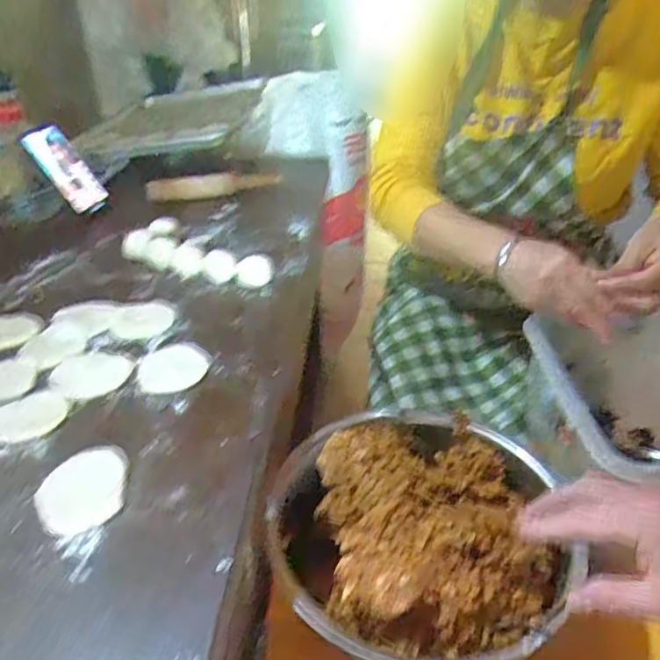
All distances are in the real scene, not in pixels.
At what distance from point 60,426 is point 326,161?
1.095 meters

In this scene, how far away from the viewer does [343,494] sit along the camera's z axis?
0.591 metres

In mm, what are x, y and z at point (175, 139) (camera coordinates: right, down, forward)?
(-334, -414, 1242)

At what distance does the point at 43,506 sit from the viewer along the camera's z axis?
0.454m

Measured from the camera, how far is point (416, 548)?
0.474 metres

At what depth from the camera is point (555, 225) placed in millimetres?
845

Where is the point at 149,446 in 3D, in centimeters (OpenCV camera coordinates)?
(-15.8, 10.2, 50.1)

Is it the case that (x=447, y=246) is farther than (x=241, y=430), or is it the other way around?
(x=447, y=246)

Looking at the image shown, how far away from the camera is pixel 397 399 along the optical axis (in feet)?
2.708

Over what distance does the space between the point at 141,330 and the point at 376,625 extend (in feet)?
1.395

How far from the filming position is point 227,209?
1.097 meters

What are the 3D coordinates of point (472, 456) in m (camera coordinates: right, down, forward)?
(0.154, 0.137, 0.619)

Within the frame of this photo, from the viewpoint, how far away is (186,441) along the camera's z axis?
0.500 m

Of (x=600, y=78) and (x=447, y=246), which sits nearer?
(x=447, y=246)

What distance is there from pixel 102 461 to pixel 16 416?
4.98 inches

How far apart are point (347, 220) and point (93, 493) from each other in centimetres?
125.8

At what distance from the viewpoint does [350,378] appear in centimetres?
160.6

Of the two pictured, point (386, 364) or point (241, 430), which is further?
point (386, 364)

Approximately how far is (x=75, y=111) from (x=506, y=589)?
4.559 feet

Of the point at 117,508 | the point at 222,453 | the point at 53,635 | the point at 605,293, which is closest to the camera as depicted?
the point at 53,635

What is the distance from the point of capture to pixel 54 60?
1.298 meters

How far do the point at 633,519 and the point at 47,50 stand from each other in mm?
1437

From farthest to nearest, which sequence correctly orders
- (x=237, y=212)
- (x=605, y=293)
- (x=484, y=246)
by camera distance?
(x=237, y=212) > (x=484, y=246) > (x=605, y=293)
